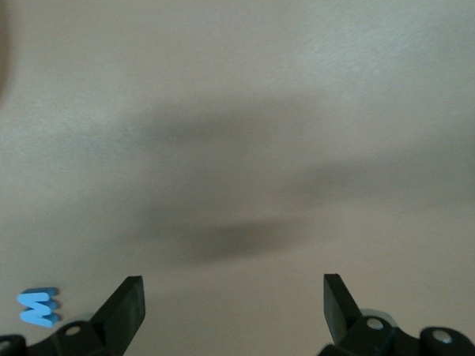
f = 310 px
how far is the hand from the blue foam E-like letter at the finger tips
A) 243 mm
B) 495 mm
A)

